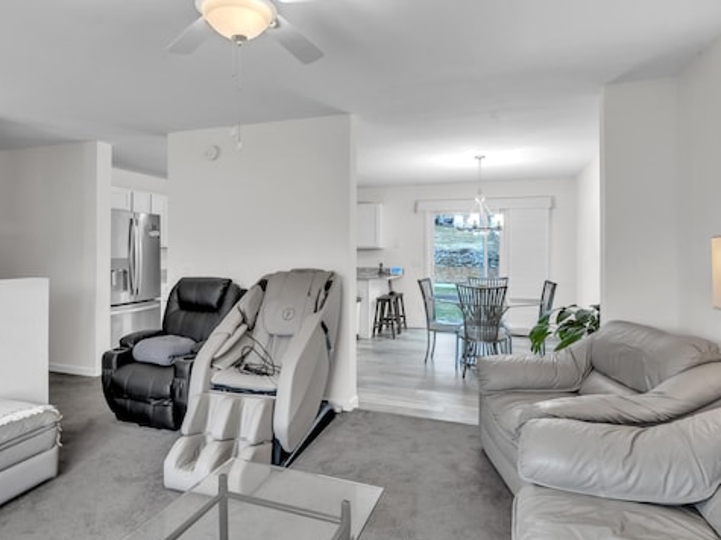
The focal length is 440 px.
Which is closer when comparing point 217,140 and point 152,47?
point 152,47

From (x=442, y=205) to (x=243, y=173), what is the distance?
4076 mm

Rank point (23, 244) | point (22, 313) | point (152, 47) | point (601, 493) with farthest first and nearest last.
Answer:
point (23, 244), point (22, 313), point (152, 47), point (601, 493)

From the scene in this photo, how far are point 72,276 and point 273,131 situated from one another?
8.70 feet

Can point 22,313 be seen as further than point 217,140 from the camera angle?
No

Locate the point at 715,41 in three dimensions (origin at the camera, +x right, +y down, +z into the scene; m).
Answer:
(1.85, -1.20, 2.35)

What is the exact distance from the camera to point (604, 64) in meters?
2.62

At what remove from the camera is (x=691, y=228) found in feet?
8.84

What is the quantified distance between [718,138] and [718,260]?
3.23 ft

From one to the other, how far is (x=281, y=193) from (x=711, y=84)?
2922 millimetres

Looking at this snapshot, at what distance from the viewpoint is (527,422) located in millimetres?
1820

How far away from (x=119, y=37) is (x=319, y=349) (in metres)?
2.15

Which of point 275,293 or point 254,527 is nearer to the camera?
point 254,527

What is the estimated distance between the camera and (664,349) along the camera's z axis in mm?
2309

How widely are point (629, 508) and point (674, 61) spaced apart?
245 centimetres

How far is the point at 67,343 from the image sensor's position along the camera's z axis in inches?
178

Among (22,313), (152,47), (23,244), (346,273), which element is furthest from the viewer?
(23,244)

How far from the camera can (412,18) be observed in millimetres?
2060

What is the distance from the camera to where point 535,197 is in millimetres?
6778

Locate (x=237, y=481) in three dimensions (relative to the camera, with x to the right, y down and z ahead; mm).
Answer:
(-517, 880, 1861)

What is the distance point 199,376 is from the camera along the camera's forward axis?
2.76 m

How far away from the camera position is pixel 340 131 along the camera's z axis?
3578 millimetres

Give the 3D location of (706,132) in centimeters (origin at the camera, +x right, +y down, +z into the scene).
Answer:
(191, -76, 250)
